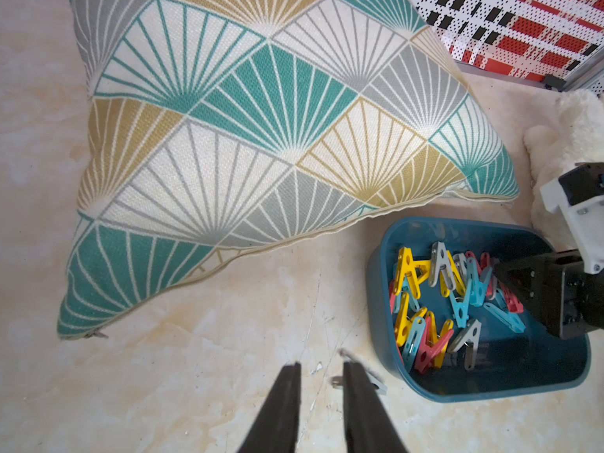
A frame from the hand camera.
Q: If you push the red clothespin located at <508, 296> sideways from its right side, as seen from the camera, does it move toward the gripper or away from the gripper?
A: toward the gripper
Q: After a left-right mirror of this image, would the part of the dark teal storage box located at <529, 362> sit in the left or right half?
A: left
